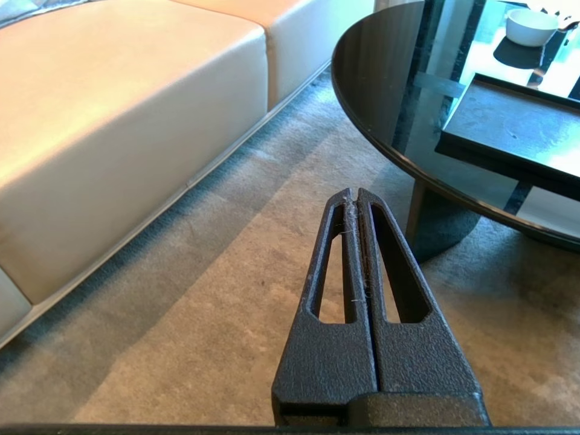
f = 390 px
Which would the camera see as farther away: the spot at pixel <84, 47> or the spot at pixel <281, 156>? the spot at pixel <281, 156>
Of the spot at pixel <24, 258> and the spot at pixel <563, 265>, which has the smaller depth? the spot at pixel <24, 258>
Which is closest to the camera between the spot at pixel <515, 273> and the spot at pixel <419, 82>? the spot at pixel <419, 82>
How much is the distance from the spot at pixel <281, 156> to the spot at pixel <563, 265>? 88.7cm
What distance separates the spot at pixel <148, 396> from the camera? 78.9cm
